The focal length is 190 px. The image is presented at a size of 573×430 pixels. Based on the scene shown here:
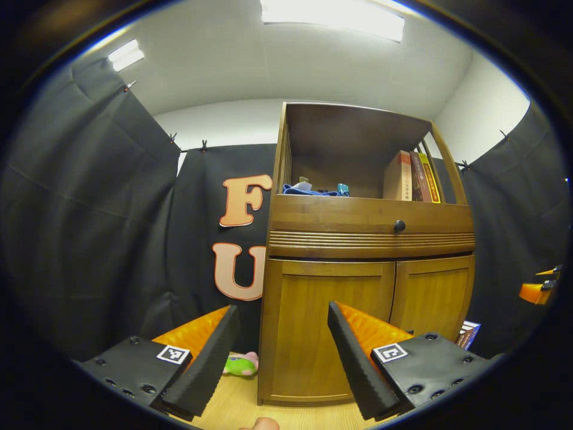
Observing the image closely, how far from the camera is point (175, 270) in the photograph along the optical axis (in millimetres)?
838

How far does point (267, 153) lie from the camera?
1.088 m

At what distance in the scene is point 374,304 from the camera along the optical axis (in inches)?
13.62

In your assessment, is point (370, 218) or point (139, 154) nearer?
point (370, 218)

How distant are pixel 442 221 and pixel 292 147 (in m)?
0.706

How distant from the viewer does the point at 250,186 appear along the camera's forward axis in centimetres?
98.9

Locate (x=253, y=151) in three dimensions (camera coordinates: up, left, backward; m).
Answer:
(0.449, 0.200, -1.113)

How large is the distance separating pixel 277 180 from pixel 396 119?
58.7cm

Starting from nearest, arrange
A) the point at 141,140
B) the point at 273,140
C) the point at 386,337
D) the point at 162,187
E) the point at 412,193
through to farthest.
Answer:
the point at 386,337 < the point at 412,193 < the point at 141,140 < the point at 162,187 < the point at 273,140

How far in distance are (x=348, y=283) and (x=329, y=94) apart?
2385 mm

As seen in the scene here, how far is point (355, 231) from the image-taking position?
38.9cm

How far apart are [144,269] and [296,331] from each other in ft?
2.552

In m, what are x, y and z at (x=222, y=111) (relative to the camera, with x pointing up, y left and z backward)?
(1.359, 0.725, -1.825)

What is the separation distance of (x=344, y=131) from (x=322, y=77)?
164.9 centimetres

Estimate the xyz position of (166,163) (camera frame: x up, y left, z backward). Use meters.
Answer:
(0.348, 0.709, -0.932)

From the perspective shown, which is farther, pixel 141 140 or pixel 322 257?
pixel 141 140

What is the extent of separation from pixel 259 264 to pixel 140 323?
70.6 cm

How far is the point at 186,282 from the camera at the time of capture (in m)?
0.851

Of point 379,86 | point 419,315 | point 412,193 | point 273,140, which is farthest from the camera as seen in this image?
point 379,86

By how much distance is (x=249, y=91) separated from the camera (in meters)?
1.868

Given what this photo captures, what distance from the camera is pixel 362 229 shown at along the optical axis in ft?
1.274

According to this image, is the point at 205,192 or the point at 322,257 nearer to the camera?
the point at 322,257

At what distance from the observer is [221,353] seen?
85 millimetres
